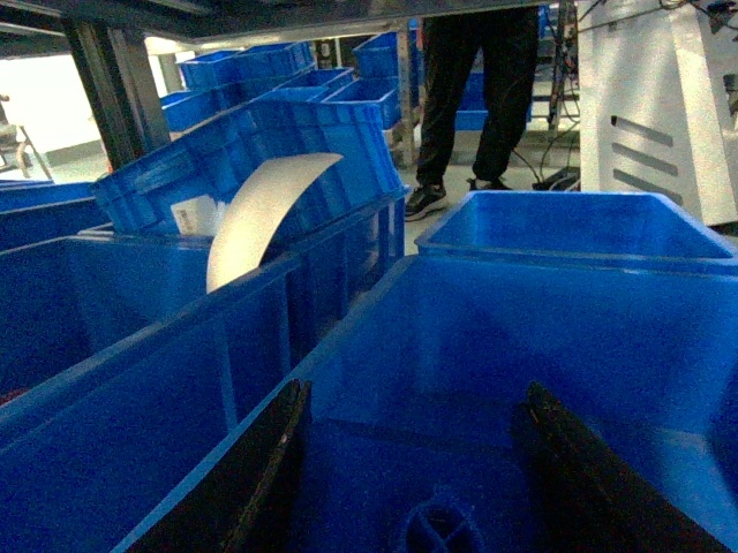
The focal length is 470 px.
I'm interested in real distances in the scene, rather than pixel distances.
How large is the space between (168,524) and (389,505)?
0.036 meters

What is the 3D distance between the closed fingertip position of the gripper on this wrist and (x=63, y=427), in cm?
25.4

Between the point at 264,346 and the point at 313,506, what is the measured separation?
1.341ft

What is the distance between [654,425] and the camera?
0.454 metres

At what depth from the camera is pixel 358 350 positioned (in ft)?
1.115

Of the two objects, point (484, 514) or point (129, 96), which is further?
point (129, 96)

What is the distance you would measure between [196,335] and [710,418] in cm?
46.3

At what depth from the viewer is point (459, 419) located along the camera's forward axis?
1.593ft

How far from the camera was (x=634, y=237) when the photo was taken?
791mm

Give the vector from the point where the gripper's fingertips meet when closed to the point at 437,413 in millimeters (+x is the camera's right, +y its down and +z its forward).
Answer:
(56, 113, 396)

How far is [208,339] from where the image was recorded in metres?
0.383

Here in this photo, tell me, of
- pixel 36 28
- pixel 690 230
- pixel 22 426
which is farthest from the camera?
pixel 36 28

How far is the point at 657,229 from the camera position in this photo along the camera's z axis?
2.324ft

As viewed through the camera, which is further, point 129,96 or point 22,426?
point 129,96

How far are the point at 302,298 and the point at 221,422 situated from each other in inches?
7.03

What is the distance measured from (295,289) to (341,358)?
0.752 ft

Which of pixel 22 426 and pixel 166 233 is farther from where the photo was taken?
pixel 166 233

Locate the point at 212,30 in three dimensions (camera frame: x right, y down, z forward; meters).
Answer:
(-0.311, -0.488, 0.875)

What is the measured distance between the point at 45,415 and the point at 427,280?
34.8 centimetres

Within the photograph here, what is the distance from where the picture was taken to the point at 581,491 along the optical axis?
0.236ft

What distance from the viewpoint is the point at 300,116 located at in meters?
0.623

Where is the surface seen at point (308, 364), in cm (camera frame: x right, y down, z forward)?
(-4.2, 4.7, 28.3)

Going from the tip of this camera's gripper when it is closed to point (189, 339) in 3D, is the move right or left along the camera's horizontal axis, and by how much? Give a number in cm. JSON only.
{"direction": "left", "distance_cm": 15.4}

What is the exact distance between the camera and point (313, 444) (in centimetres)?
8.2

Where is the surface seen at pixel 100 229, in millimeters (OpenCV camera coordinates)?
(-402, -84, 674)

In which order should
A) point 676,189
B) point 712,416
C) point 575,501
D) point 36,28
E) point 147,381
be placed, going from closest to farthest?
point 575,501
point 147,381
point 712,416
point 36,28
point 676,189

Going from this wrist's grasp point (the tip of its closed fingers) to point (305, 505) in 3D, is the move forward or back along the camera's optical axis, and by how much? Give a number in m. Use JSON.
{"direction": "back", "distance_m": 0.023}
